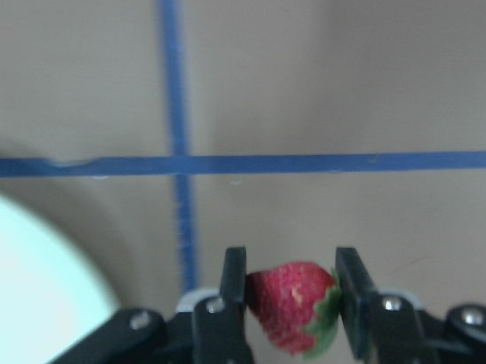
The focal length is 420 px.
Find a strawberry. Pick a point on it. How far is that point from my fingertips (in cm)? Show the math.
Where the fingertips would meet: pixel (292, 271), depth ≈ 15.9 cm
Strawberry: pixel (294, 298), depth ≈ 13.7 cm
Ahead = object depth - fingertip depth = 13.7 - 15.9 = -2.2 cm
Right of the fingertips ≈ -0.1 cm
Down from the fingertips ≈ 0.3 cm
Distance = √(ahead² + right² + down²) = √((-2.2)² + (-0.1)² + 0.3²) = 2.2 cm
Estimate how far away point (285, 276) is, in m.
0.142
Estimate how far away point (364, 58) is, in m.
0.200
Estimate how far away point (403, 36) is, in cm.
19.8
